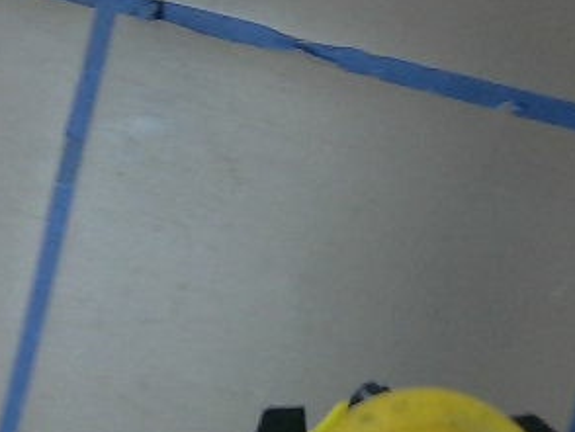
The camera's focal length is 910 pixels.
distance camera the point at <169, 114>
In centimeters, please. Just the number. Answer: 38.6
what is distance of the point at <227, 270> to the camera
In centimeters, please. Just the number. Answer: 38.7
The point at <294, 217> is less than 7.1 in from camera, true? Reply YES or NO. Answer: NO
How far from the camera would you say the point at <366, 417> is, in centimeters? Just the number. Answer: 13.2
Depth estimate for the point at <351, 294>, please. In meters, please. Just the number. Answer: 0.371
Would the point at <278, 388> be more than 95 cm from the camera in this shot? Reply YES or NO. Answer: NO
